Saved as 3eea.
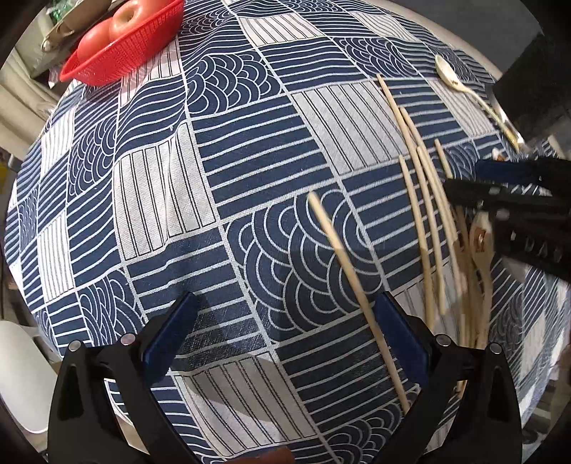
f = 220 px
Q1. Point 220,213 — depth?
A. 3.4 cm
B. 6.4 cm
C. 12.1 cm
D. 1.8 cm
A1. C.

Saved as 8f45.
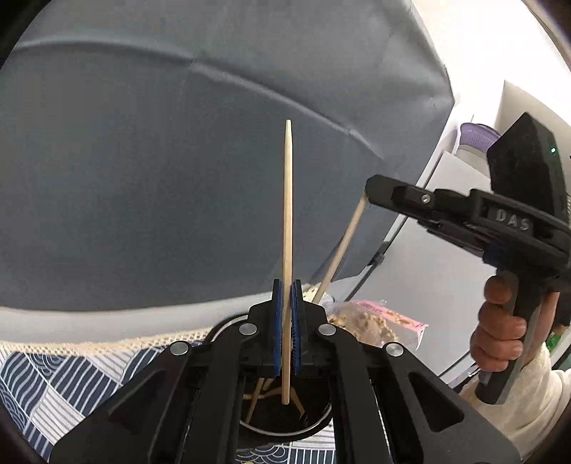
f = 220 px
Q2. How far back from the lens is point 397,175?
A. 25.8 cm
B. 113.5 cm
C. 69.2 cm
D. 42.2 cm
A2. D.

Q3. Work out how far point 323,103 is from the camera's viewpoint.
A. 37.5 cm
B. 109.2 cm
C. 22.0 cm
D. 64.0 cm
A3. C.

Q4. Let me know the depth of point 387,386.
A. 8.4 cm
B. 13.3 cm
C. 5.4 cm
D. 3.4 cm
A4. C.

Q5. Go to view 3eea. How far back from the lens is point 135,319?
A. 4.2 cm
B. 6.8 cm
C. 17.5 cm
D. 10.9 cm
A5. D.

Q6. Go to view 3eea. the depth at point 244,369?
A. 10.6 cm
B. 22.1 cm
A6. A.

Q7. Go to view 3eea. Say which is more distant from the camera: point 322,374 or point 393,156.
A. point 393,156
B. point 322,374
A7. A.

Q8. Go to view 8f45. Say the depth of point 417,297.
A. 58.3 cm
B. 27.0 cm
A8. A.

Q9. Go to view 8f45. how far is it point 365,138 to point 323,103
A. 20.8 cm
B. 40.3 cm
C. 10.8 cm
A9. C.

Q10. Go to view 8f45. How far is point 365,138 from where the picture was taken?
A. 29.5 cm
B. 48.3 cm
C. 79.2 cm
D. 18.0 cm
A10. A.

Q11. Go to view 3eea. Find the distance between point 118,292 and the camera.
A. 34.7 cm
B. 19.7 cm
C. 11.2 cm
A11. C.

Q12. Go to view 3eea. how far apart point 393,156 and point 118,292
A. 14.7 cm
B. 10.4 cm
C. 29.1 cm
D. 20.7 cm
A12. D.

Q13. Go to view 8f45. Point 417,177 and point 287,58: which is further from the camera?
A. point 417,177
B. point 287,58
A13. A.

